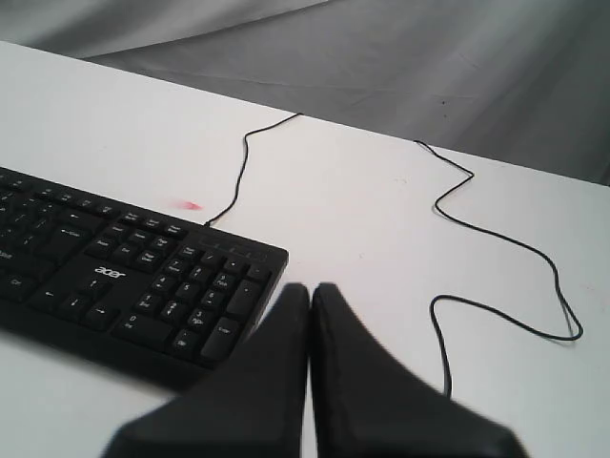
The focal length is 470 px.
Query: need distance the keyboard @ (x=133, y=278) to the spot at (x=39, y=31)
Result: Around 1161 mm
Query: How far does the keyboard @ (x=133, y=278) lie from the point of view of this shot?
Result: Around 339 mm
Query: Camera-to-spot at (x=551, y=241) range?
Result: Around 494 mm
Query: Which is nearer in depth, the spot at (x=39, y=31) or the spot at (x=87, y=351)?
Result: The spot at (x=87, y=351)
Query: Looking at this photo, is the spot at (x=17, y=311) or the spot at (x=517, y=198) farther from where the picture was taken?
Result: The spot at (x=517, y=198)
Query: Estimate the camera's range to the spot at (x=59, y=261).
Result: Around 340 mm
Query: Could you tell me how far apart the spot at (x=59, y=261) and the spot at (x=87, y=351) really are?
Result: Around 80 mm
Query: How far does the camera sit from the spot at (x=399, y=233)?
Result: Around 468 mm
